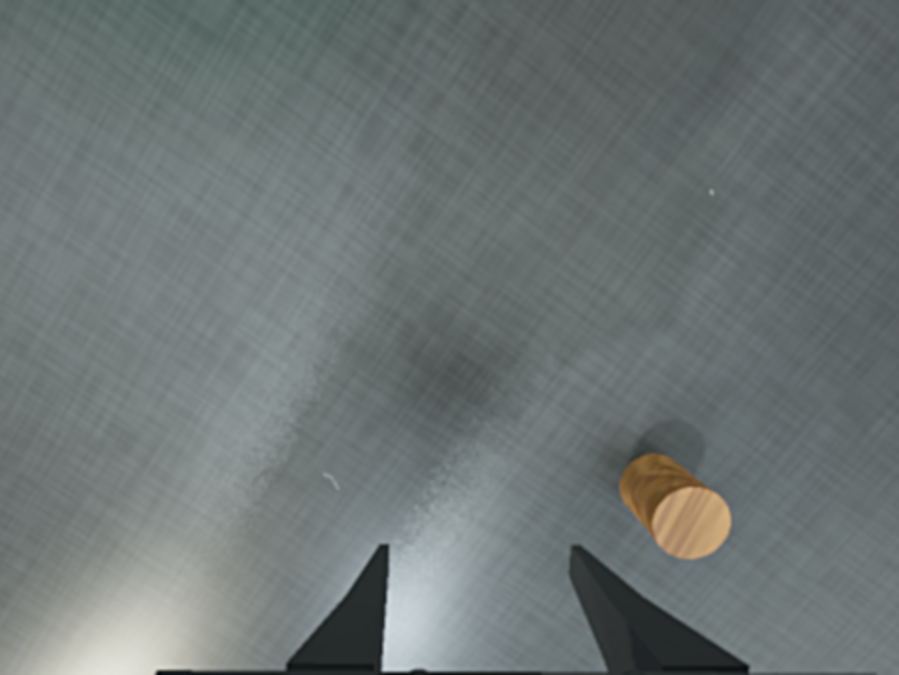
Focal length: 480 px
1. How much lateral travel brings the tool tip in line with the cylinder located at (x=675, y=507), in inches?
right: 3.1 in
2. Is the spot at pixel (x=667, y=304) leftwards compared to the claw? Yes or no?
no
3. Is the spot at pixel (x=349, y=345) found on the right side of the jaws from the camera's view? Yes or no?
no
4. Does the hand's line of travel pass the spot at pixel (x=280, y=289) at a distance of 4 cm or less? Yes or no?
no
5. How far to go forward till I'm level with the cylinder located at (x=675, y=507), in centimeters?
4.6 cm
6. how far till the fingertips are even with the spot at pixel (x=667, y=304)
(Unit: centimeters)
7.7 cm
